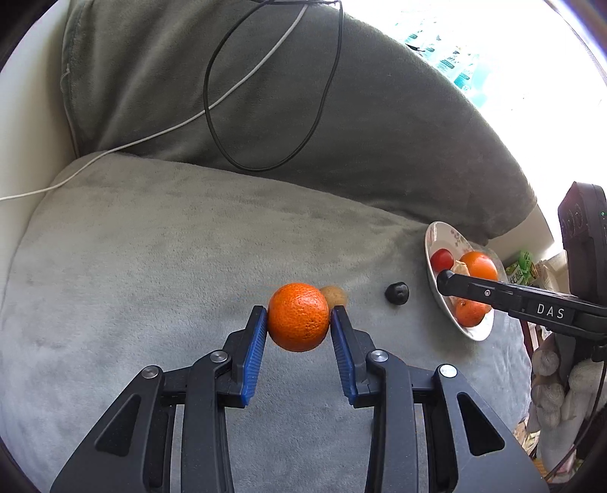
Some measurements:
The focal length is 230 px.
What's the range from the camera to the grey cushion @ (151, 247)?
~0.158m

Which one is deeper in the image, the spot at (170, 284) or the small orange tangerine @ (299, 316)?
the spot at (170, 284)

What's the distance from my viewpoint to the spot at (199, 171)?
~0.213m

Depth to the spot at (324, 182), please.
~0.286m

If you measured from the camera, would the spot at (400, 203) or the spot at (232, 189) be closer?
the spot at (232, 189)

Please report the distance between the lens and the spot at (226, 210).
~0.203m

